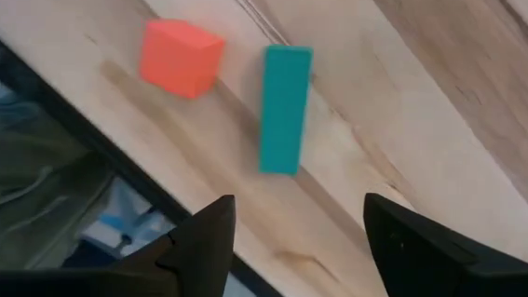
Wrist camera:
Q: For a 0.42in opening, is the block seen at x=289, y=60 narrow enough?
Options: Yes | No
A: No
